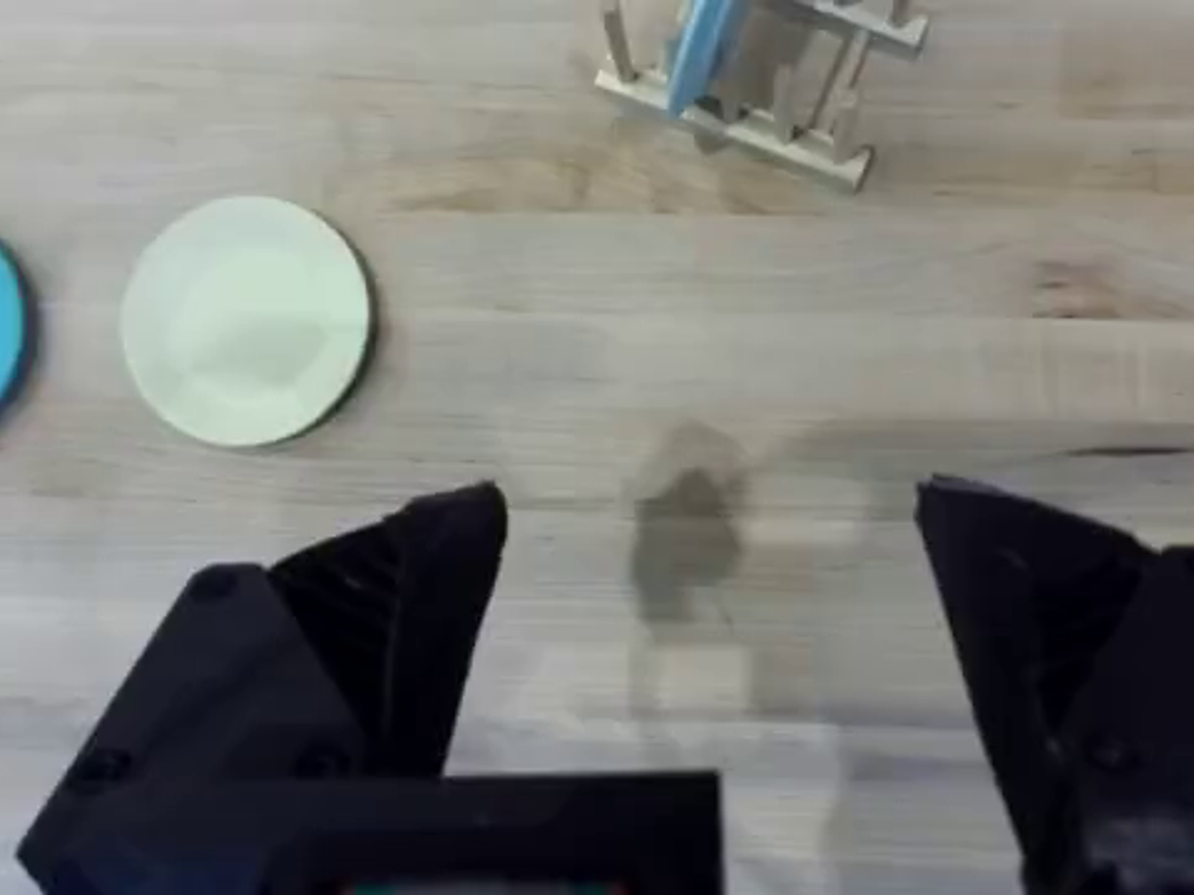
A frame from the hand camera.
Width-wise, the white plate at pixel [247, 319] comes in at 11.4 centimeters.
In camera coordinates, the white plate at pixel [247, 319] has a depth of 41.6 centimeters.
